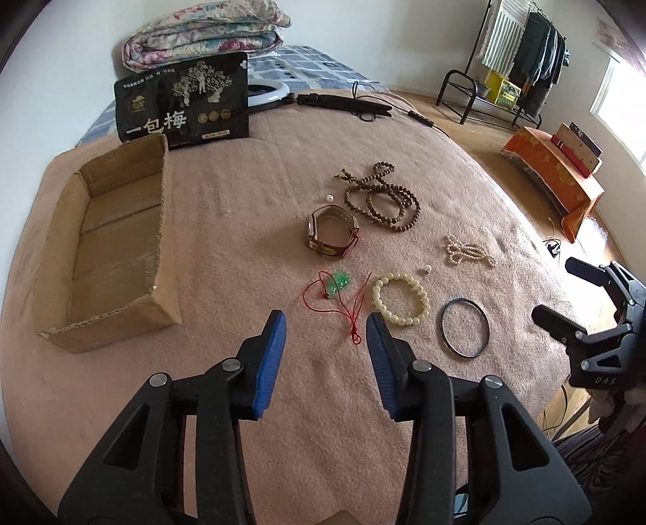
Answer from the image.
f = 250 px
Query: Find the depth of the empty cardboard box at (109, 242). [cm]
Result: About 22 centimetres from the camera.
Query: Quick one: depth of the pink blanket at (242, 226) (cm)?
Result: 26 centimetres or so.
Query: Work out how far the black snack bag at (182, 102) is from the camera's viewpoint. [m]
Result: 0.30 metres, roughly.
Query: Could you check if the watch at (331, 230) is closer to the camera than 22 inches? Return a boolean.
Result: true
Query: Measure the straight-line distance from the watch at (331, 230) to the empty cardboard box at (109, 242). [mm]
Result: Straight line: 277 millimetres.
